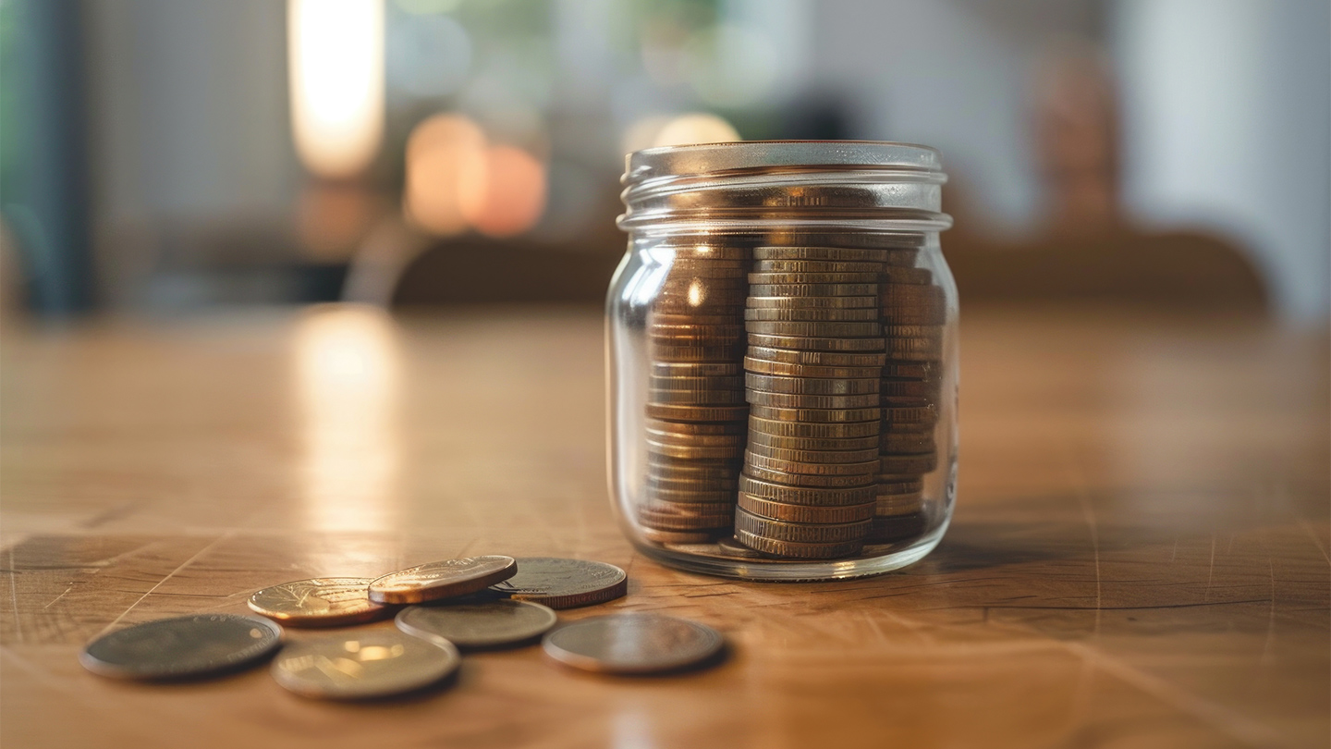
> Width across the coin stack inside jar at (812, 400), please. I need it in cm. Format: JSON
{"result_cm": 2.1}
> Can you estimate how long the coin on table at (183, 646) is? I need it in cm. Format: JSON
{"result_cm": 2.8}
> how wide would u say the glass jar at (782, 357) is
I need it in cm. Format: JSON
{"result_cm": 7.1}
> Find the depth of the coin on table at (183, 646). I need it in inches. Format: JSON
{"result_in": 9.6}
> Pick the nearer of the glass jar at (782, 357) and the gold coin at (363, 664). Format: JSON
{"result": "gold coin"}
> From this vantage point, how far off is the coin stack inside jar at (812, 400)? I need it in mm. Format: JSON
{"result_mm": 278}
